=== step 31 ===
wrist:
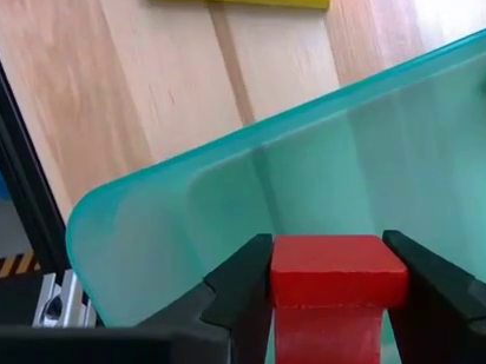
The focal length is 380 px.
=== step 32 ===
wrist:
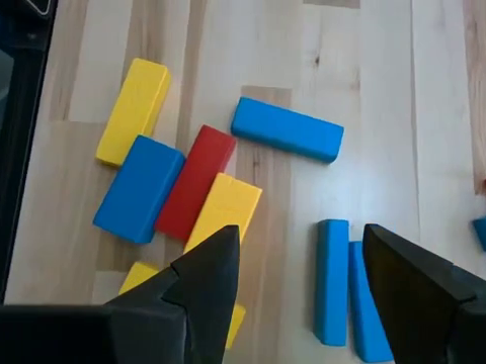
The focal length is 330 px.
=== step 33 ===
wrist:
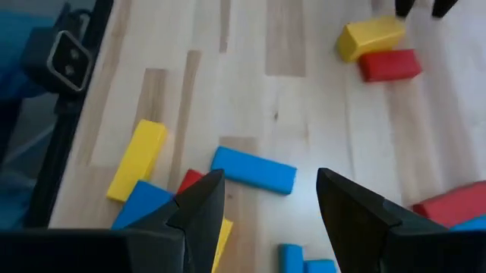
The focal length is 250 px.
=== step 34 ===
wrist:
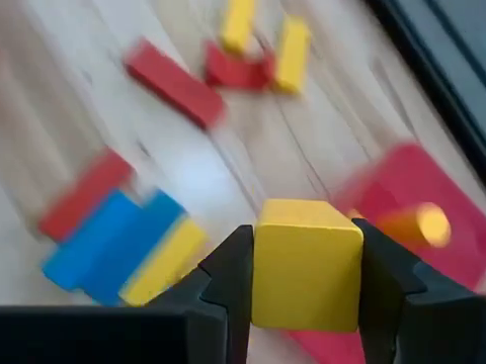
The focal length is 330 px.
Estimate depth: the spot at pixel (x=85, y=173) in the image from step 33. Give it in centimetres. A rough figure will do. Approximately 22 cm.
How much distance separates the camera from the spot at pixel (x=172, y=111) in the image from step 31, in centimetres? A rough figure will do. Approximately 17 cm.
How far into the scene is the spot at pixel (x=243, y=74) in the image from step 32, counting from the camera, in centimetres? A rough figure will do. Approximately 24 cm.
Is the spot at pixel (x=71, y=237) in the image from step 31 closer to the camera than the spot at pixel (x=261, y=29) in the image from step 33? Yes.
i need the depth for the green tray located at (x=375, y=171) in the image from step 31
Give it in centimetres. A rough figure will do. Approximately 15 cm.
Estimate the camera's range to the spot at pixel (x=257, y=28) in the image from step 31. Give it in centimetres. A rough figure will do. Approximately 15 cm.
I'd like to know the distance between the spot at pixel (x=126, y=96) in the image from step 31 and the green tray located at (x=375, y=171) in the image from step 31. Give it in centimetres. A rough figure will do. Approximately 11 cm.
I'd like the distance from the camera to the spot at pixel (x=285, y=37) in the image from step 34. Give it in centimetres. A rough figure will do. Approximately 32 cm.
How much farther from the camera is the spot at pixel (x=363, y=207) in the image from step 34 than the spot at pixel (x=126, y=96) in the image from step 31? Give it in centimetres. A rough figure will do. 9 cm.
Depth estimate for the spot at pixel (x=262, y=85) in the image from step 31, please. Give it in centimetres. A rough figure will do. Approximately 16 cm.
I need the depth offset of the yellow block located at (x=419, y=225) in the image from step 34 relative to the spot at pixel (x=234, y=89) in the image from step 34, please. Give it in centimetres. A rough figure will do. Approximately -5 cm.
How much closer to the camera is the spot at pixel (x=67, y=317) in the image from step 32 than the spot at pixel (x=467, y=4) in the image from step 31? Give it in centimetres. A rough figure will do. 10 cm.
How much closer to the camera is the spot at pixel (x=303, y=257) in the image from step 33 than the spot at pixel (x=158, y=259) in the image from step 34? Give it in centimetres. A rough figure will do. 6 cm.
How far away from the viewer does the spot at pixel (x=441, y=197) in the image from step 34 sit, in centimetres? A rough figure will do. Approximately 28 cm.
